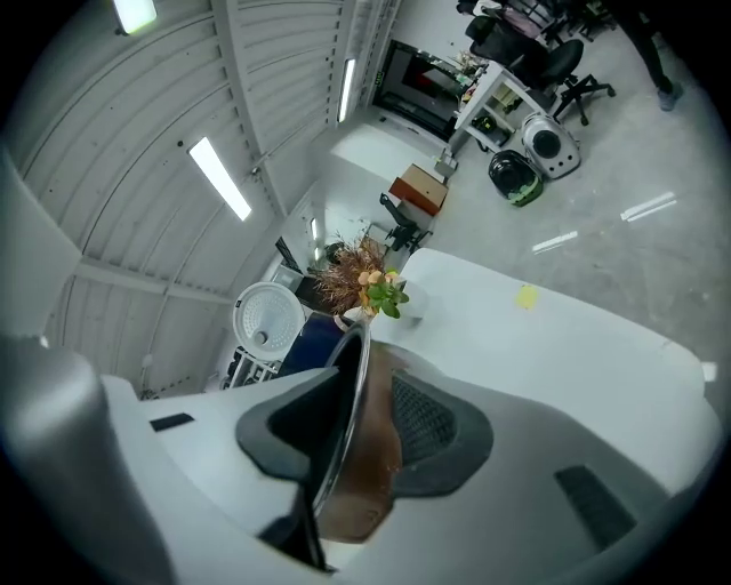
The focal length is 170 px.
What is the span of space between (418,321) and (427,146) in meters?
4.822

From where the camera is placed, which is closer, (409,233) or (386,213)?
(409,233)

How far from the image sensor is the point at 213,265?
2143mm

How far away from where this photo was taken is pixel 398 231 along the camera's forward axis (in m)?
2.966

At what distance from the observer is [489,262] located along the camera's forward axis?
1.242 metres

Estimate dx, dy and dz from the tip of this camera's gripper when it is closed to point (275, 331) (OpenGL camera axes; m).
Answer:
(-0.288, -0.100, -0.423)

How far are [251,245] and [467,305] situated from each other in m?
3.631

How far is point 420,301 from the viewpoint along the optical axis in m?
0.340

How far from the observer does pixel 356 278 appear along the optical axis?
386 millimetres

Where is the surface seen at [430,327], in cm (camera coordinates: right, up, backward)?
(12.1, -7.5, -29.9)

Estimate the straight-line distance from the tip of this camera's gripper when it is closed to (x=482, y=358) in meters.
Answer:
0.161

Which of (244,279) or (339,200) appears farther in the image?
(339,200)

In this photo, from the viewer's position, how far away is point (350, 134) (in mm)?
2937

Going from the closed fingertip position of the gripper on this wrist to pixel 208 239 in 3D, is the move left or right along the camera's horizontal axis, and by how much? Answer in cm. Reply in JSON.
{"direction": "left", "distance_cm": 210.3}

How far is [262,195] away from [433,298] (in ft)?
10.530

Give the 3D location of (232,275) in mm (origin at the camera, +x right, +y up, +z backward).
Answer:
(-2452, 192, -2754)

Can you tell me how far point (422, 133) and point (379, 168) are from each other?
2.170 m

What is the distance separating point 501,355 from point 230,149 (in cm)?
265.8

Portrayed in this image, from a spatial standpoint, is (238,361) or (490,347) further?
(238,361)

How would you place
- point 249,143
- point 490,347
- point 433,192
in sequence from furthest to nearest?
point 433,192
point 249,143
point 490,347

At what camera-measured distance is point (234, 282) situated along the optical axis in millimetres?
2870

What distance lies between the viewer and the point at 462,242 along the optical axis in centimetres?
176.8

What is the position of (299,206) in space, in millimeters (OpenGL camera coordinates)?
(-1442, 1796, -3536)

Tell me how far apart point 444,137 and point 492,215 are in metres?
3.977

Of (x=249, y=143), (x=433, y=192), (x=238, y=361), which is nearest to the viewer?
(x=249, y=143)

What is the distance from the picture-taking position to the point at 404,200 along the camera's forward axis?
2981 millimetres

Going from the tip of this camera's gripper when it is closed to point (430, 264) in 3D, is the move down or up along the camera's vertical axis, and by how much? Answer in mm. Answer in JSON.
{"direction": "up", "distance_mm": 111}
